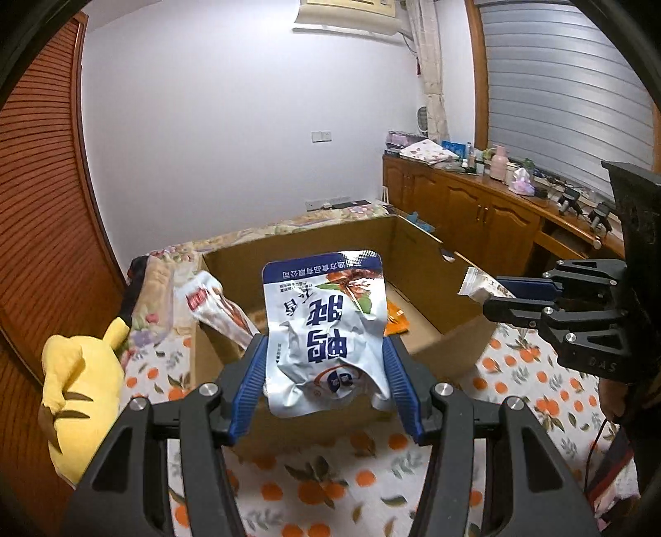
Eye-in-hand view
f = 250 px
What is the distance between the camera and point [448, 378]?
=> About 25.6 cm.
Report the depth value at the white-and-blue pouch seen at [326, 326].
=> About 11.6 cm.
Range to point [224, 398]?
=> About 7.2 cm.
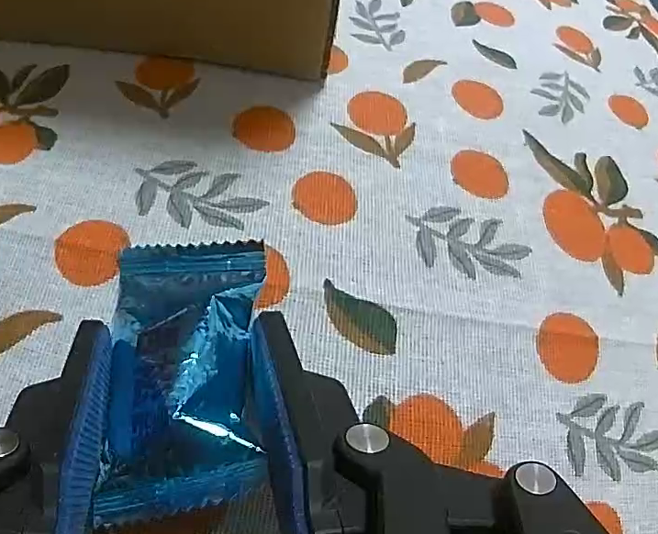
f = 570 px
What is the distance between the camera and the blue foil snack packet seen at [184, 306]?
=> About 12.0 cm.
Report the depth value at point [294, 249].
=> About 14.8 cm.
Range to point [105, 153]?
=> About 15.6 cm.
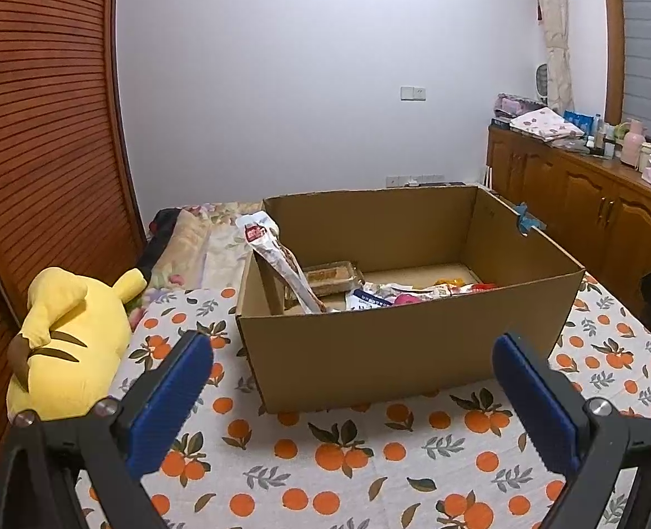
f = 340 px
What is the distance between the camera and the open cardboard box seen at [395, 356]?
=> About 26.4 cm.
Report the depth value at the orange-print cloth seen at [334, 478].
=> About 23.7 cm.
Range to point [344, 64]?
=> About 179.2 cm.
